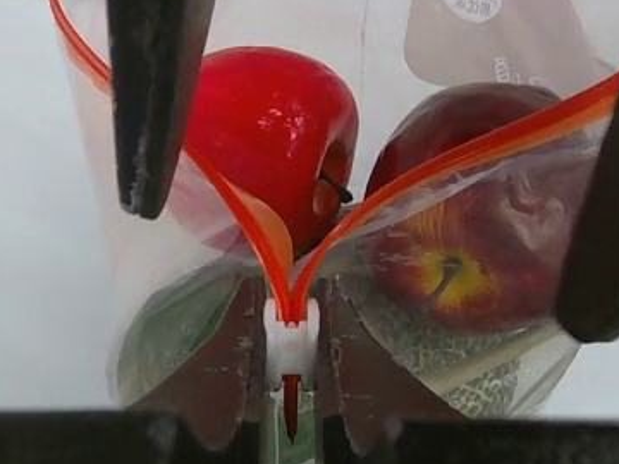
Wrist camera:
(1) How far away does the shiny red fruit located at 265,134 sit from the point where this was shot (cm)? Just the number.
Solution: 23.3
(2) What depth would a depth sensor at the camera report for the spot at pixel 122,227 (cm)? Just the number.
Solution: 39.2
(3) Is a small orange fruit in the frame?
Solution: no
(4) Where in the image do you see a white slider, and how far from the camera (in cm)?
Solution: 289,341, 10.9 centimetres
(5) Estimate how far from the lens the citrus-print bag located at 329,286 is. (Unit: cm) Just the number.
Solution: not in the image
